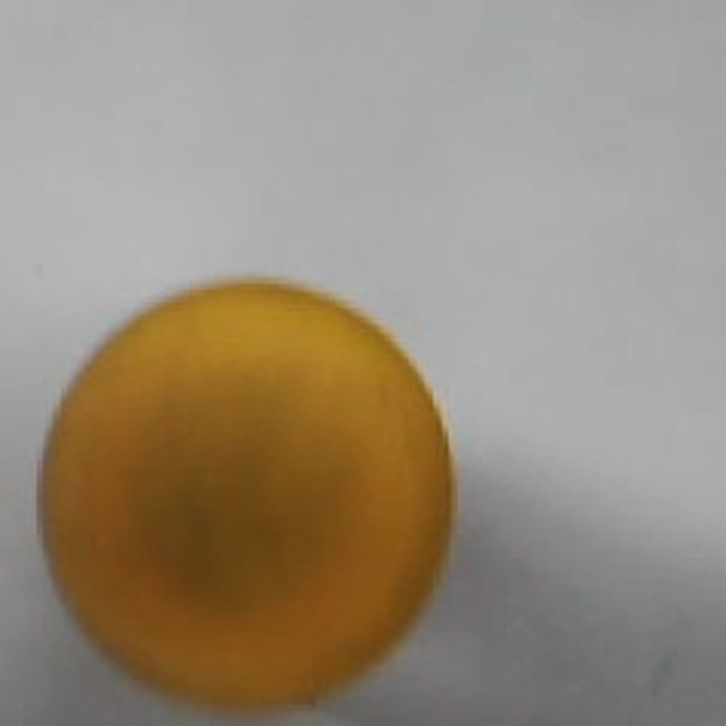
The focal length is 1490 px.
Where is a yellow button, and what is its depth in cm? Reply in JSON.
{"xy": [245, 477], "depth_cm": 14.0}
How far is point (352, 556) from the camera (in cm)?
13.9
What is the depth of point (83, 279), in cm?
21.8
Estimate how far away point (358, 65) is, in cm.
23.0
